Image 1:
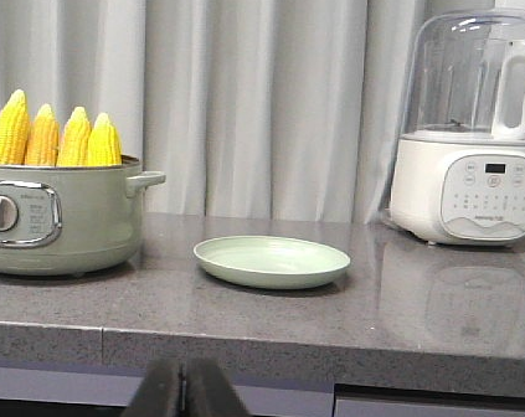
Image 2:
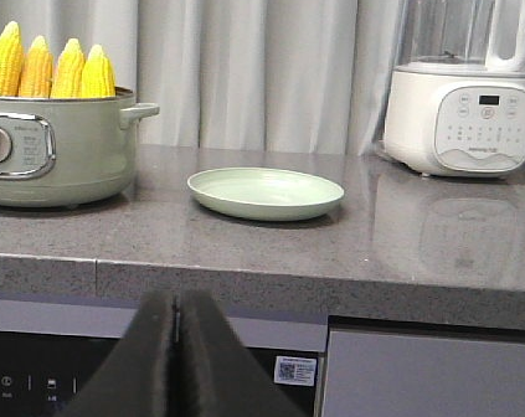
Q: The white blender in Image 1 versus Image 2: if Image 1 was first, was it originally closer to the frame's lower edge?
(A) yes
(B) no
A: A
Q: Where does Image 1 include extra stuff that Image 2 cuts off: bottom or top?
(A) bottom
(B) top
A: B
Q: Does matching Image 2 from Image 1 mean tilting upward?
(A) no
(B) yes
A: A
